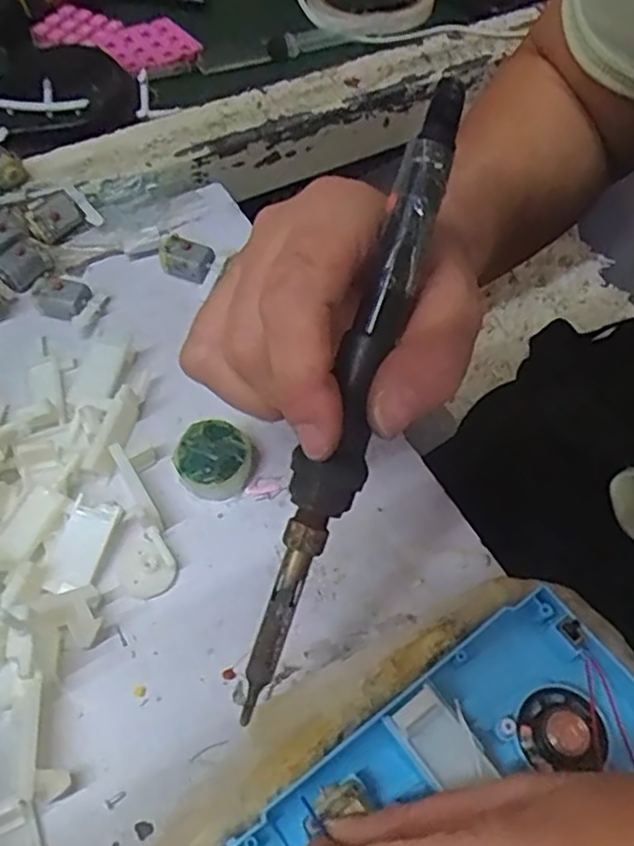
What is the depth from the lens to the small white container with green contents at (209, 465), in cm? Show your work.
Opposite edges: (172, 459), (256, 459)
Actual size across the line of sight ≈ 3.7 cm
Apparent size = 256 − 172 = 84 px
Focal length ≈ 680 px
Distance = focal length × actual size / apparent size = 680 × 3.7 / 84 = 30.0 cm
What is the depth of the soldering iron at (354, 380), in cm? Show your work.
Opposite edges: (428, 109), (272, 679)
Actual size across the line of sight ≈ 17.3 cm
Apparent size = √((428 − 272)² + (679 − 109)²) = 591 px
Distance = focal length × actual size / apparent size = 680 × 17.3 / 591 = 19.9 cm
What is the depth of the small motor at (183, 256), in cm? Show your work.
Opposite edges: (159, 248), (211, 268)
Actual size across the line of sight ≈ 3.0 cm
Apparent size = √((211 − 159)² + (268 − 248)²) = 56 px
Distance = focal length × actual size / apparent size = 680 × 3.0 / 56 = 36.4 cm
